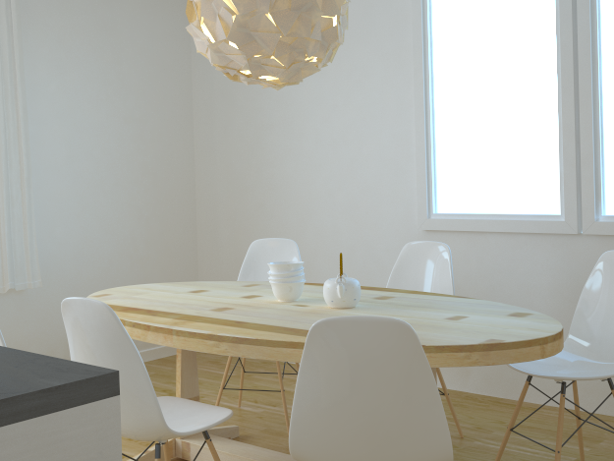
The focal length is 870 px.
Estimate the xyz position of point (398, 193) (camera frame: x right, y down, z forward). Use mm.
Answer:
(532, -220, 5097)

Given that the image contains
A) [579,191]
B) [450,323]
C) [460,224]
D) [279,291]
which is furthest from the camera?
[460,224]

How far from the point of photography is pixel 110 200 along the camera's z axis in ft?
18.4

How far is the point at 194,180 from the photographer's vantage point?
6.18 metres

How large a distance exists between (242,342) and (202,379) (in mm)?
2573

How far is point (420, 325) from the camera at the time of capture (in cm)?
297

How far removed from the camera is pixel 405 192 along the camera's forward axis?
507 centimetres

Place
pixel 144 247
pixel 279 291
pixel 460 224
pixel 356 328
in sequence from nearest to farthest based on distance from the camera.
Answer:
pixel 356 328 < pixel 279 291 < pixel 460 224 < pixel 144 247

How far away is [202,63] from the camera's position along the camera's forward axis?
19.9 ft

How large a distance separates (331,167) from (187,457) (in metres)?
2.19

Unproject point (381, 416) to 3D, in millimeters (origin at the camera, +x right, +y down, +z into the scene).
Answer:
(188, 468, 2235)

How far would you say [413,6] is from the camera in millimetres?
4877

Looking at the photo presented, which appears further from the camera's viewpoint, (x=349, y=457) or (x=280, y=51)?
(x=280, y=51)

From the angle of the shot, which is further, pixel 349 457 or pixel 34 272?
pixel 34 272

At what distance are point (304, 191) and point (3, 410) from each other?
4.34 m

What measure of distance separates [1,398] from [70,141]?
169 inches

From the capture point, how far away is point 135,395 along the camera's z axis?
261 centimetres

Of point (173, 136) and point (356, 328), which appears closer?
point (356, 328)

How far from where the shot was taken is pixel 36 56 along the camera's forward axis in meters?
5.15

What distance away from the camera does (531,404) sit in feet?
15.2

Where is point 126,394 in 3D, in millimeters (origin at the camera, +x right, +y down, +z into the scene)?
(-543, 491, 2621)

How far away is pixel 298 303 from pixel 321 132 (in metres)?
2.10

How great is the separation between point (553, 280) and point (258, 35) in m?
2.24
